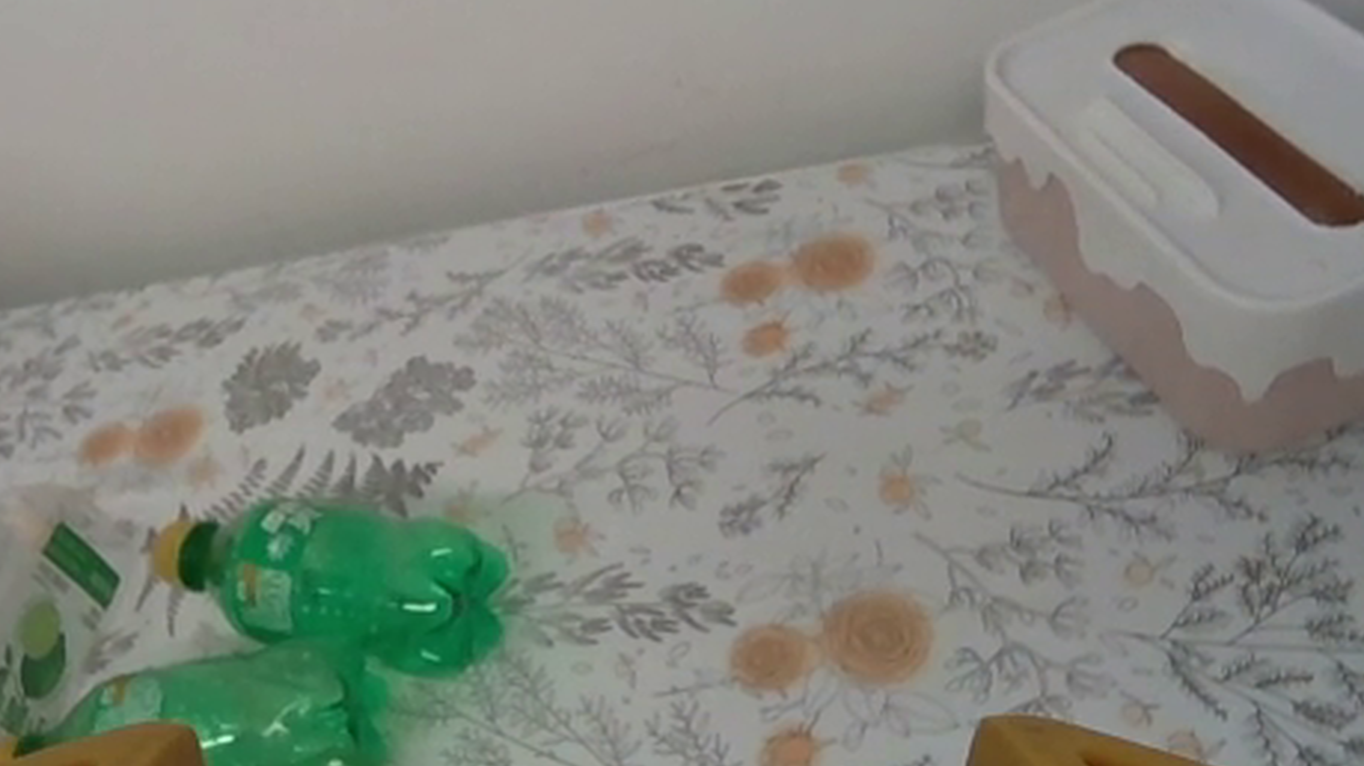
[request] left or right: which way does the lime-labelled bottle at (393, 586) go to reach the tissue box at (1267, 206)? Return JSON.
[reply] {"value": "right"}
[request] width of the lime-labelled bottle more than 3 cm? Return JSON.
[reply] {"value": true}
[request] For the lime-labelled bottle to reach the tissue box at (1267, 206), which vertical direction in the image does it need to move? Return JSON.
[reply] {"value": "up"}
